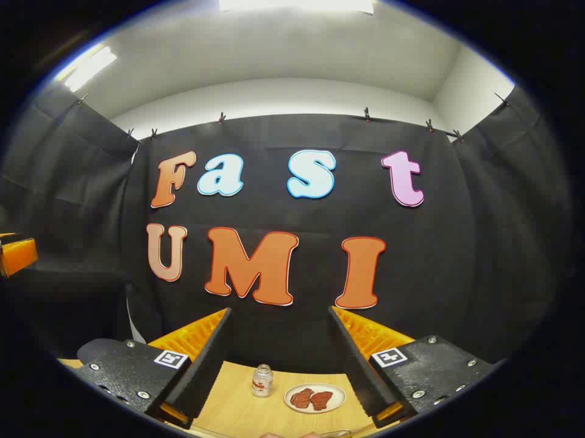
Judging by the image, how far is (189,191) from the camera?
2.593ft

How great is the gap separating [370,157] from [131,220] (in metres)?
1.22

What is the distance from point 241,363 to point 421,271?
867mm

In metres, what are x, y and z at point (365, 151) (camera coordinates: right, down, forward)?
(0.320, -0.332, 0.757)

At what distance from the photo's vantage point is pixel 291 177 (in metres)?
0.76

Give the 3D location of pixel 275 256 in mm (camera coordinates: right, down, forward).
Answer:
(-62, 154, 694)

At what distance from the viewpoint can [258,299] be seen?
26.29 inches

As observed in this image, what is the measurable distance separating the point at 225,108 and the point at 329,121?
927 millimetres

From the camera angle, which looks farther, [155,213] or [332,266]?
[155,213]

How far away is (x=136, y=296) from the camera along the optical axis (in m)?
0.72

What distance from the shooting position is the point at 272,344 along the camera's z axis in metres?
0.62

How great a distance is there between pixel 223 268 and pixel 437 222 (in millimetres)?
896

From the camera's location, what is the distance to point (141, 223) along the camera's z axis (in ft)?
2.55

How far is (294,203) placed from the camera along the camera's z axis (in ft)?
2.40

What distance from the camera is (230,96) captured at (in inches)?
47.99

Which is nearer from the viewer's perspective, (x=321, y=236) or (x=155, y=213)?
(x=321, y=236)

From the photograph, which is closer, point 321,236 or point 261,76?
point 321,236
